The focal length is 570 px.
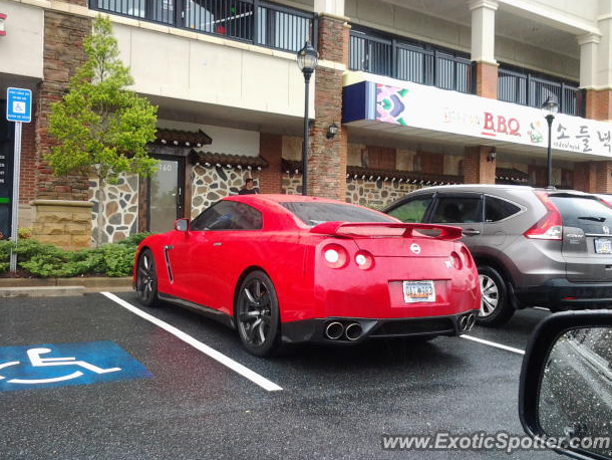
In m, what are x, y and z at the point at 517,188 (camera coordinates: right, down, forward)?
(2.51, -0.50, 6.78)

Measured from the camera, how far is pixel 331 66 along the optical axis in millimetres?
15129

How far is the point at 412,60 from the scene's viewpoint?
17.7m

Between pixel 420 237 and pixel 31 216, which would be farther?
pixel 31 216

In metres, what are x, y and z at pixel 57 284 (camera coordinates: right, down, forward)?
(-3.96, 0.87, 9.06)

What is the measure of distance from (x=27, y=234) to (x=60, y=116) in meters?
2.62

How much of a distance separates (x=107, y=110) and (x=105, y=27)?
1.65m

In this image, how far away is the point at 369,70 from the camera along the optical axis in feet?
56.6

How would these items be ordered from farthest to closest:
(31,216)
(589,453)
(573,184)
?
(573,184) → (31,216) → (589,453)

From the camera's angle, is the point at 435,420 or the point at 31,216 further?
the point at 31,216

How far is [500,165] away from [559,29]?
540 centimetres

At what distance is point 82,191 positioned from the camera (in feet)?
39.1

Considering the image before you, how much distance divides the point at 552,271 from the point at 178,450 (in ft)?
15.2

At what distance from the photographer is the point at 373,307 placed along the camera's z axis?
438 cm

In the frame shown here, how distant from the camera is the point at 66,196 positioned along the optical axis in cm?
1174

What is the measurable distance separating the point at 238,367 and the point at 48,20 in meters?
9.95

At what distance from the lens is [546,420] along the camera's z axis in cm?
157

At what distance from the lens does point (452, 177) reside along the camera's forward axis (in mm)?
21007

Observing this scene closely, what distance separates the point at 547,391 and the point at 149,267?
20.4 ft

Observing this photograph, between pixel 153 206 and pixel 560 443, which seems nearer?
pixel 560 443

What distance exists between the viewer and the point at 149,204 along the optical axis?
15.0 m

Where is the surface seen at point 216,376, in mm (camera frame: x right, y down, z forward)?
(-691, 1124, 4379)

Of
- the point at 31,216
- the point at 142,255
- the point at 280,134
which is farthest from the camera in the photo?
the point at 280,134
